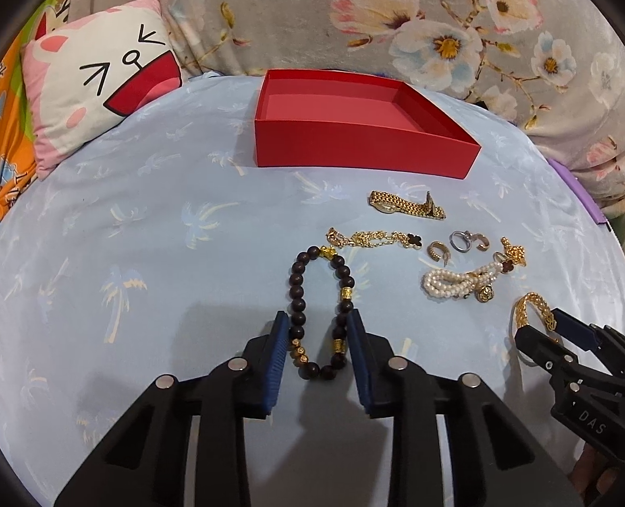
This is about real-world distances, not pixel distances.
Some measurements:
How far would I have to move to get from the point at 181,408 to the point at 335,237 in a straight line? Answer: about 5.4 inches
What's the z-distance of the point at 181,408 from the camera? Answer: about 2.4 inches
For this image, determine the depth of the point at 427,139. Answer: about 8.0 inches
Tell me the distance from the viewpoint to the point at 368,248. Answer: about 6.6 inches
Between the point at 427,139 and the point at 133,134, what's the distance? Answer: about 15.7 inches
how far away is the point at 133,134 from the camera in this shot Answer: about 10.8 inches
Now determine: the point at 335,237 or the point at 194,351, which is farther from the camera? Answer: the point at 335,237
